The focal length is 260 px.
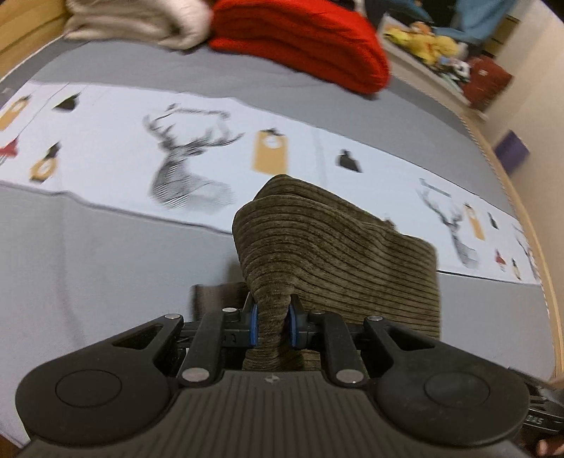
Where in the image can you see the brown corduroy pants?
(338,246)

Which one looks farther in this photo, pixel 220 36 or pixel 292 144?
pixel 220 36

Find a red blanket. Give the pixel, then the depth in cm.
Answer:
[300,38], 57.6 cm

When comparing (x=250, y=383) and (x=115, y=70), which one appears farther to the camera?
(x=115, y=70)

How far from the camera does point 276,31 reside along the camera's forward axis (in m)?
0.562

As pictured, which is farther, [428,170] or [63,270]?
[428,170]

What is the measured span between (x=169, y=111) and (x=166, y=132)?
6.7cm

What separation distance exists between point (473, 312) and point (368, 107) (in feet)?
2.084

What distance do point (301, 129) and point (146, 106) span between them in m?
0.318

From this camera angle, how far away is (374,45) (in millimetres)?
571

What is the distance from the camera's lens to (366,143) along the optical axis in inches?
22.60

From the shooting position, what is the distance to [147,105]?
1.369 feet

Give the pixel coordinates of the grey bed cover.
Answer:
(105, 267)

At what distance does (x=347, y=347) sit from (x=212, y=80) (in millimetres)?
622

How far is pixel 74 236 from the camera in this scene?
0.261 m

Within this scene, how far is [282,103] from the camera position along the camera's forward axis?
55.1cm

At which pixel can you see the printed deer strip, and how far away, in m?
[190, 175], 0.364 m

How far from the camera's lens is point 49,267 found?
0.753ft

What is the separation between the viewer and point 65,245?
0.822 feet

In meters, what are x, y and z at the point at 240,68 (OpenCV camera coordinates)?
(-0.089, -0.442, 0.592)

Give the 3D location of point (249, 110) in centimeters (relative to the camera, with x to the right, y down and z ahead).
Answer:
(-5.2, -25.5, 49.3)
